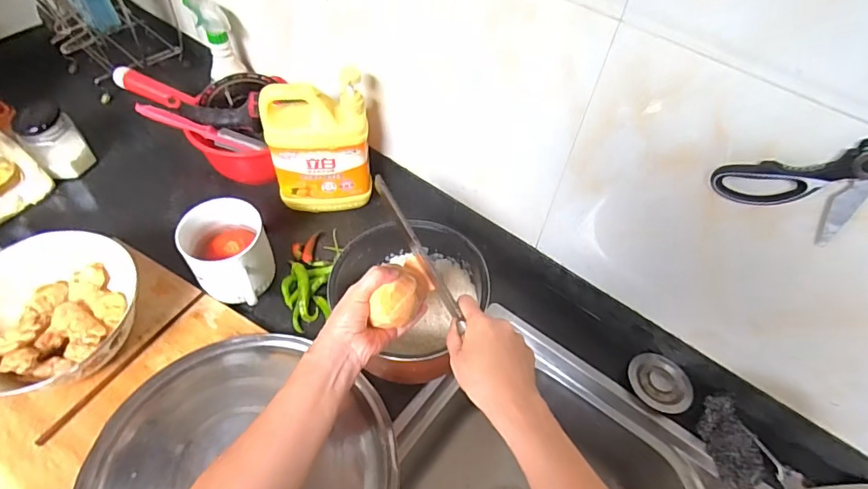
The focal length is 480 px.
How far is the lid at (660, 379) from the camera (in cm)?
66.0
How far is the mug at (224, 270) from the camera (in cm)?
67.0
